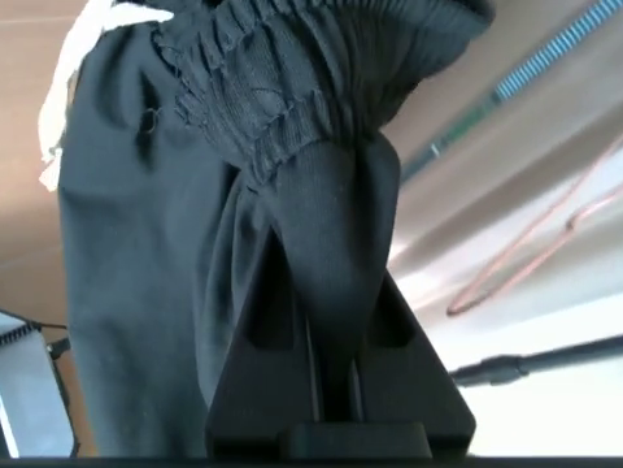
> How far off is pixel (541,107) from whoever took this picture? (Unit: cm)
about 62.6 cm
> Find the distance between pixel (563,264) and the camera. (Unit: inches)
about 27.2 in
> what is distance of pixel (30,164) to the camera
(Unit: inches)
about 44.5 in
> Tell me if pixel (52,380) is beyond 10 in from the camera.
yep
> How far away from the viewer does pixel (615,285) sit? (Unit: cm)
about 61.0 cm
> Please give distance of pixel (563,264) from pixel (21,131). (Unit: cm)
about 139.2 cm
